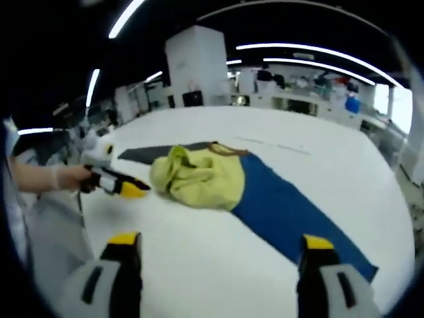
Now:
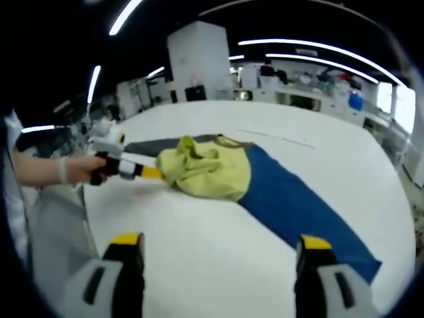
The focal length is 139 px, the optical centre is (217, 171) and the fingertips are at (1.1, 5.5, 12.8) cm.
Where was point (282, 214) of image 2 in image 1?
[276, 223]
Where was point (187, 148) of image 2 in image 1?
[178, 157]
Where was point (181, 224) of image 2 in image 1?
[175, 233]
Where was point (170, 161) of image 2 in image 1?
[163, 171]
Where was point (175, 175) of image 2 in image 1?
[169, 185]
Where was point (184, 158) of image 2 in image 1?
[177, 168]
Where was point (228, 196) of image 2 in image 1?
[221, 205]
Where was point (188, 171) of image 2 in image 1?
[181, 180]
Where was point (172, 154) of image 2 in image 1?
[165, 163]
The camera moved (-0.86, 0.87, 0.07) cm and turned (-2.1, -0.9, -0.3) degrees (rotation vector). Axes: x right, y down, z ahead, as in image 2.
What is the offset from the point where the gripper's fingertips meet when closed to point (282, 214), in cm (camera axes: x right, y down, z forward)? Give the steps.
Match in image 1: (276, 223)
Lens distortion: too large to triangulate
Estimated depth ~ 20.7 cm
Right of the camera ~ 10.8 cm
Down from the camera ~ 7.3 cm
From the fingertips = (right, down, depth) - fingertips = (10.8, 7.3, 20.7) - (1.1, 5.5, 12.8) = (9.7, 1.8, 7.9) cm
Would the fingertips close on that exact spot? no
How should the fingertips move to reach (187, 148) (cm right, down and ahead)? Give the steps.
Match in image 1: (178, 157)
Lens distortion: small
With the camera's turn undone = (178, 157) rotated by (2.1, 0.9, 0.3) degrees = (180, 152)
Disparity in x = 180 - 187 = -7 px, too small to triangulate
Estimated depth ~ 29.4 cm
Right of the camera ~ -6.5 cm
Down from the camera ~ -5.0 cm
From the fingertips = (right, down, depth) - fingertips = (-6.5, -5.0, 29.4) - (1.1, 5.5, 12.8) = (-7.6, -10.5, 16.6) cm
Would the fingertips close on that exact spot? no
